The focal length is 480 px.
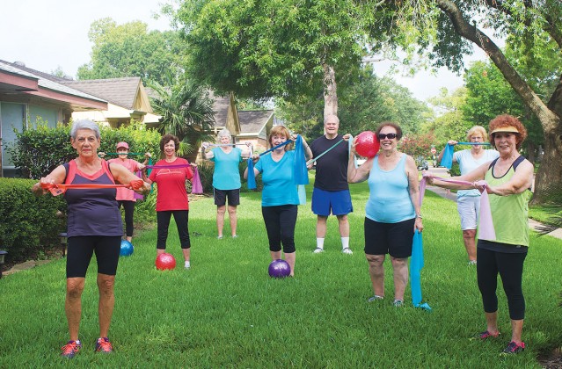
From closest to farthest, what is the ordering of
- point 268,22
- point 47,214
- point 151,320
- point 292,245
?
point 151,320 → point 292,245 → point 47,214 → point 268,22

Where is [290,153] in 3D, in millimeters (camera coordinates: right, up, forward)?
(127, 409, 6344)

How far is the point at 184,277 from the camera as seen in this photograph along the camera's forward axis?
661 cm

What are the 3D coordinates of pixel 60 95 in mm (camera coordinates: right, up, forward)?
(-5890, 2382, 12922)

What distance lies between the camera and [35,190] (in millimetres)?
3896

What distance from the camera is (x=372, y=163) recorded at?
5203mm

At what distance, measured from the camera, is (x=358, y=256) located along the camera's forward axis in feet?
26.3

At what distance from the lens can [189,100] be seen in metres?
23.9

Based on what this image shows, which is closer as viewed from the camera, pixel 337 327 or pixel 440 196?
pixel 337 327

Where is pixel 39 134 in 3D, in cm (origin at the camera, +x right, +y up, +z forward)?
(-512, 105, 1025)

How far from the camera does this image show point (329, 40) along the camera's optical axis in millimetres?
15930

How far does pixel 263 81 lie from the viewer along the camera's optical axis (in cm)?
2216

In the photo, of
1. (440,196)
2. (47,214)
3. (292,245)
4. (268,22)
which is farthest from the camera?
(440,196)

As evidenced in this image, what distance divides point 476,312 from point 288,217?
2.46 meters

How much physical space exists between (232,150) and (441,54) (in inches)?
638

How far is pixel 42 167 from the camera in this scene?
34.4ft

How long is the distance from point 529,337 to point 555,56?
21948 millimetres

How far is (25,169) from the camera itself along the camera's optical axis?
10.4m

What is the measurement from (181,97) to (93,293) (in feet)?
61.4

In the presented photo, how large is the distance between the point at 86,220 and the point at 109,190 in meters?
0.31

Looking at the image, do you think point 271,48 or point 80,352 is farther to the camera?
point 271,48

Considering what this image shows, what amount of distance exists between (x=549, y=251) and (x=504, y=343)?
5.18 m

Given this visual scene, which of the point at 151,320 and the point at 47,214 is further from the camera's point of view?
the point at 47,214
